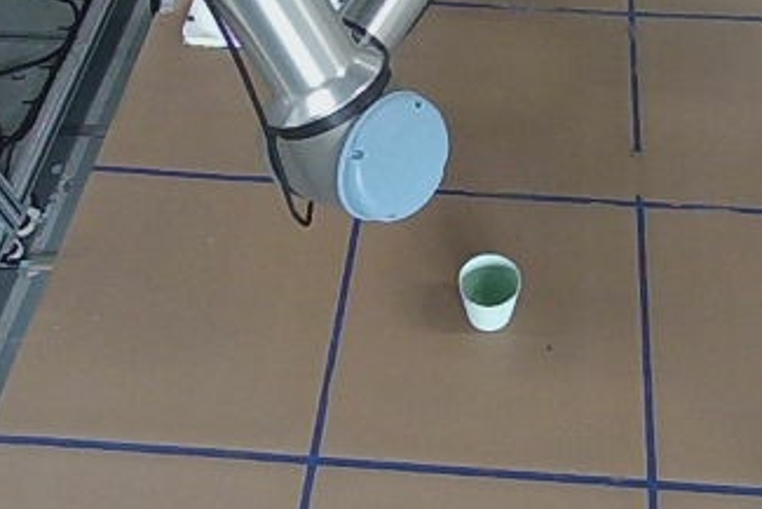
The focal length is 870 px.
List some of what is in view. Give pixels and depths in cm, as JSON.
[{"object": "green plastic cup", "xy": [488, 282], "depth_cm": 112.5}]
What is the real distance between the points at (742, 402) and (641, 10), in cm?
71.0
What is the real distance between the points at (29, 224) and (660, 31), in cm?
164.5
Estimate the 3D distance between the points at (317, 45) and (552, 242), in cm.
56.9
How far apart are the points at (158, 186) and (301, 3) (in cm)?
66.0
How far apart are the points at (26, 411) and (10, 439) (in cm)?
3.7
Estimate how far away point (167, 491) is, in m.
1.004
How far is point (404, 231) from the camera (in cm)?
120.9
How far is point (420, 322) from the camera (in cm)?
113.1
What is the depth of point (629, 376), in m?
1.087
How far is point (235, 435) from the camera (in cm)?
104.5
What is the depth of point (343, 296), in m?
1.153
